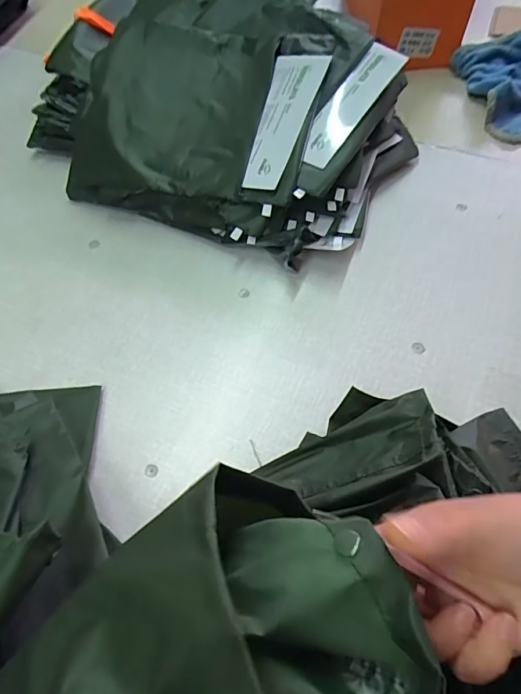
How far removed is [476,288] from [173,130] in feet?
1.458

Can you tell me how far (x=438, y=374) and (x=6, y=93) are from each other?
0.816 m

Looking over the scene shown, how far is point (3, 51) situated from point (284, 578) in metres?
1.017

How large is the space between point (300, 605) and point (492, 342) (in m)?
0.454

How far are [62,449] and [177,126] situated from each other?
1.468ft

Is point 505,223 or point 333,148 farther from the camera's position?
point 505,223

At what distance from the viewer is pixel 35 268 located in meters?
0.609

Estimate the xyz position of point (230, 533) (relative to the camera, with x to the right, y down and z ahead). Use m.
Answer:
(-0.017, 0.105, 0.250)

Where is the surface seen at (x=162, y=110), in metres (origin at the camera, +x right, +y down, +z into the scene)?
(-0.132, -0.313, 0.631)

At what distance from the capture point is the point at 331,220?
23.75 inches

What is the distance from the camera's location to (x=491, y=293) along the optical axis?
57.9 centimetres

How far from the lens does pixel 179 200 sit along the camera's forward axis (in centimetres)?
60.0

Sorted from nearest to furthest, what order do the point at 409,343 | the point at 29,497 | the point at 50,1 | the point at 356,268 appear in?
the point at 29,497 → the point at 409,343 → the point at 356,268 → the point at 50,1

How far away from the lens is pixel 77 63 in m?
0.707

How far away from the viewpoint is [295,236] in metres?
0.566

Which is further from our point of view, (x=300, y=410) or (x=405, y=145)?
(x=405, y=145)

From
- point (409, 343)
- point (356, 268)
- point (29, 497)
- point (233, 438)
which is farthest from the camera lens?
point (356, 268)

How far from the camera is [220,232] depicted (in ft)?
1.966

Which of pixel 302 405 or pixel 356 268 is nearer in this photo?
pixel 302 405

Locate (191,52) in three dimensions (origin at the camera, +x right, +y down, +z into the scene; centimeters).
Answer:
(-9.4, -39.8, 65.0)

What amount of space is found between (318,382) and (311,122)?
32.9 centimetres

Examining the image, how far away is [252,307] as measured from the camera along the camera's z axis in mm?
575

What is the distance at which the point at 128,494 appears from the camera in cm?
44.9
